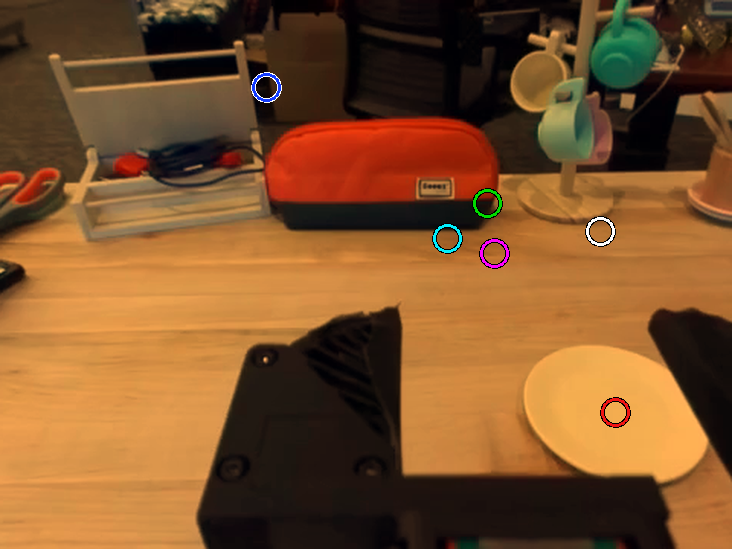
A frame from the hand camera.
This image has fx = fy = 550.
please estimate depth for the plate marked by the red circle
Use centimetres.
35.6
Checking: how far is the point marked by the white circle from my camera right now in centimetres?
54.2
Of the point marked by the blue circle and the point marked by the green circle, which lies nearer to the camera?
point marked by the green circle
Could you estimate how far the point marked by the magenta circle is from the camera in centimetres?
51.9
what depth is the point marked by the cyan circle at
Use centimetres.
54.6
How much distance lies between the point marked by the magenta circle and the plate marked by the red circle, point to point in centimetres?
20.1
